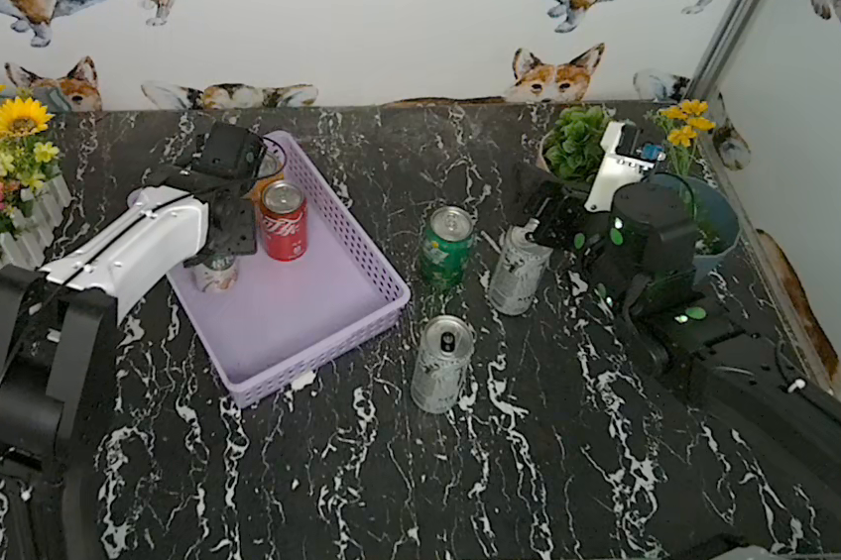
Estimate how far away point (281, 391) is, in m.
0.925
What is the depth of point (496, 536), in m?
0.818
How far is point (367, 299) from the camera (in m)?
1.005
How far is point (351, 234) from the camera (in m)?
1.012
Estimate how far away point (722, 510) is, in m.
0.838
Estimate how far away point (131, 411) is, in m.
0.911
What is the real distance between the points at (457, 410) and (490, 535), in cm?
14.4
